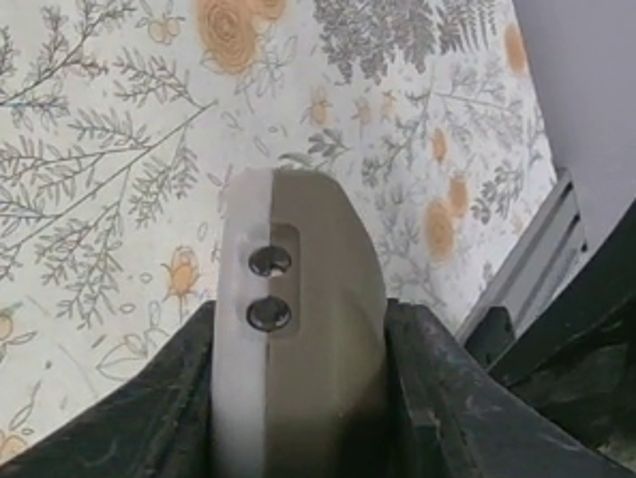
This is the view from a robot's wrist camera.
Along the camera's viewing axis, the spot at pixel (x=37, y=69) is 32.5 cm out.
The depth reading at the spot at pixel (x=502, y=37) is 70.2 cm.
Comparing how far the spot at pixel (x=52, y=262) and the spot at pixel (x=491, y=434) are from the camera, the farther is the spot at pixel (x=52, y=262).
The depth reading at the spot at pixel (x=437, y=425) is 9.4 cm.
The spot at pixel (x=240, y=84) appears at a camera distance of 42.3 cm.
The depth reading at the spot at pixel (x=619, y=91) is 74.8 cm.
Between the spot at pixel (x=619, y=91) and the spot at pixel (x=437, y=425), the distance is 70.9 cm.
